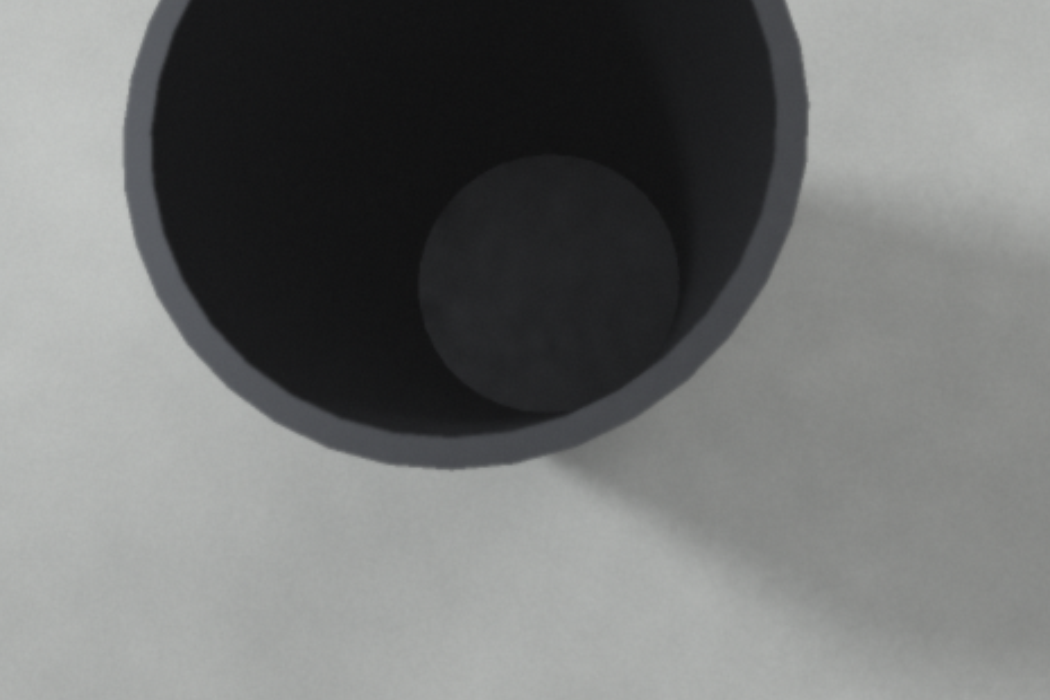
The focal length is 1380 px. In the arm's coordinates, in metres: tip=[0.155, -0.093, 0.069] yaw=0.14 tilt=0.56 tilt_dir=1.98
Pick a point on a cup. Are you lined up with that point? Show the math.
Cup: at (466, 136)
Spot straight below the gripper: (566, 624)
Gap right in the image ≈ -0.012 m
Gap up in the image ≈ 0.074 m
Image right, in the arm's axes = (cos(yaw), sin(yaw)) = (cos(0.14), sin(0.14)) = (0.990, 0.140)
Image up, in the arm's axes = (-sin(yaw), cos(yaw)) = (-0.140, 0.990)
Move = gap right · image right + gap up · image up = -0.012 · (0.990, 0.140) + 0.074 · (-0.140, 0.990) = (-0.022, 0.072) m
New position = tip + move = (0.155, -0.093) + (-0.022, 0.072) = (0.133, -0.021) m
Length of the move = √((-0.022)² + 0.072²) = 0.075 m
Lined up (within 0.02 m)? 0.075 ≥ 0.02, so no
